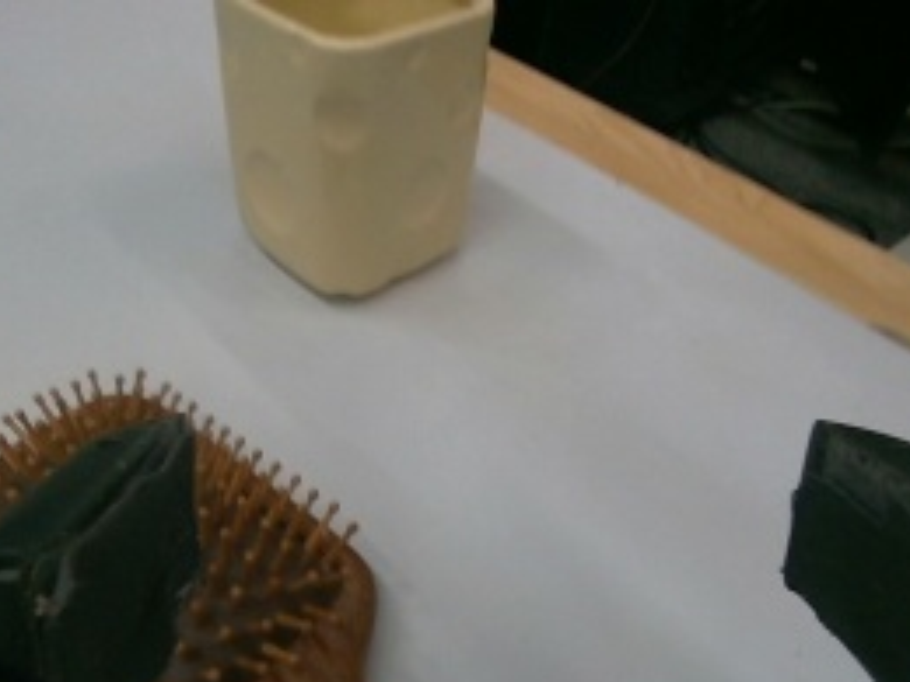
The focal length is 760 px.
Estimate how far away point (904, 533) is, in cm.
7.4
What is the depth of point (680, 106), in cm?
161.3
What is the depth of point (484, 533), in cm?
25.0
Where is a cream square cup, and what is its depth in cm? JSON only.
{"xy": [351, 75], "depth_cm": 24.5}
